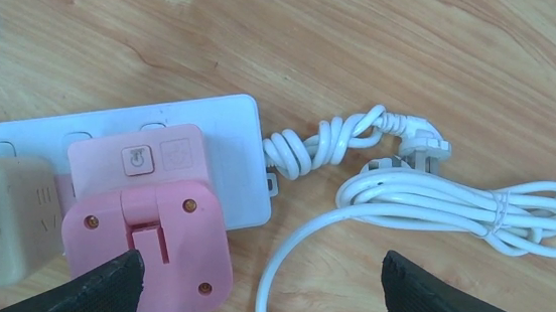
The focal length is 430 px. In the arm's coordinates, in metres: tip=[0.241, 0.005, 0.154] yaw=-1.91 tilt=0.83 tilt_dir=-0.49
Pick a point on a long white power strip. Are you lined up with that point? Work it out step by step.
Long white power strip: pixel (225, 116)
Where the gripper would land if it went straight down: (240, 226)
Error right in the picture ≈ -0.009 m
Error up in the picture ≈ 0.064 m
Picture right, in the arm's axes = (cos(yaw), sin(yaw)) = (cos(-1.91), sin(-1.91)) = (-0.333, -0.943)
Picture up, in the arm's axes = (-sin(yaw), cos(yaw)) = (0.943, -0.333)
Move = error right * picture right + error up * picture up = -0.009 * (-0.333, -0.943) + 0.064 * (0.943, -0.333) = (0.063, -0.013) m
New position = tip + move = (0.241, 0.005) + (0.063, -0.013) = (0.304, -0.008) m
Length of the move = sqrt(0.063^2 + (-0.013)^2) = 0.064 m
Lined up (within 0.02 m)? 0.064 >= 0.02, so no
